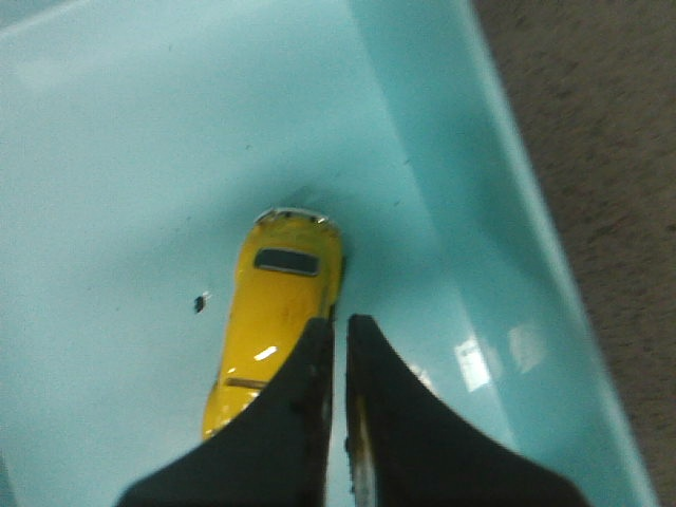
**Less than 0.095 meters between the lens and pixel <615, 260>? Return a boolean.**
False

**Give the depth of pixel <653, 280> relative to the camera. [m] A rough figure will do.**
0.24 meters.

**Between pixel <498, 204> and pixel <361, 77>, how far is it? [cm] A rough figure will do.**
9 centimeters.

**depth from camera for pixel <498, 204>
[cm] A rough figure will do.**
20 centimeters.

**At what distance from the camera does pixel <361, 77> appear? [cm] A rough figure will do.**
24 centimeters.

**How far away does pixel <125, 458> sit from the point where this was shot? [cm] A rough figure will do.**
23 centimeters.

